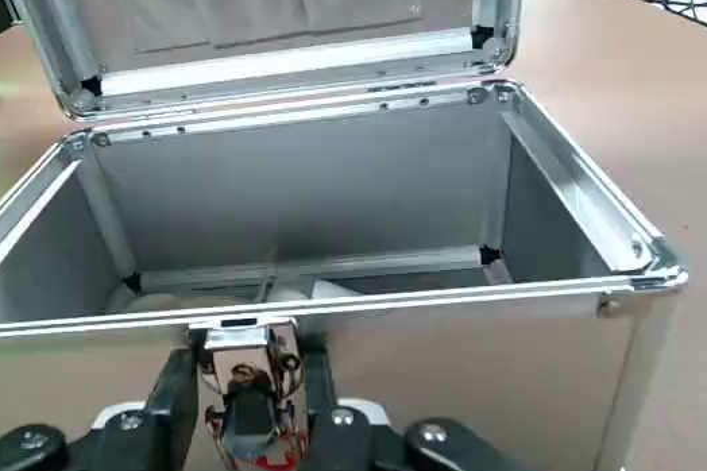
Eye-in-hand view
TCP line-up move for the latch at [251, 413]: right by 0.1 cm, then down by 0.6 cm
